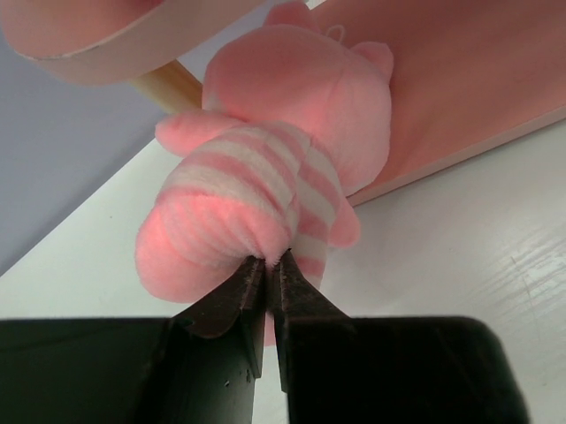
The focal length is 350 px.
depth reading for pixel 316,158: 151 millimeters
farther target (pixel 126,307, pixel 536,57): Pixel 126,307
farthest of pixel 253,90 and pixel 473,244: Pixel 473,244
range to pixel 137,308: 319 millimeters
